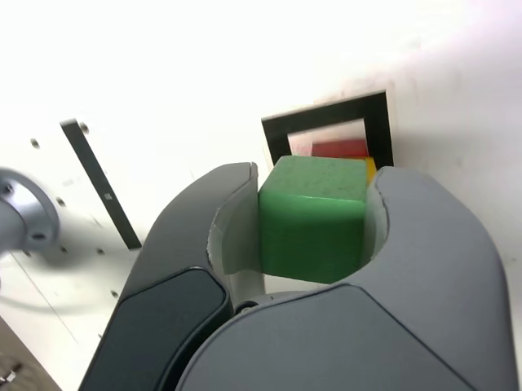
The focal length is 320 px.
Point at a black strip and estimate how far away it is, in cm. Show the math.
Location: (73, 132)
Edges: (67, 121), (136, 248)
Span in the image = √((136 − 67)² + (248 − 121)²) = 145 px
True span ≈ 14.8 cm
Distance from the camera = focal length × true span ÷ span in the image = 320 × 14.8 ÷ 145 = 32.7 cm
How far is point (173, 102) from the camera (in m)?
0.27
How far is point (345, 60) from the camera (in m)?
0.23
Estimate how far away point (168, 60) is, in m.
0.26
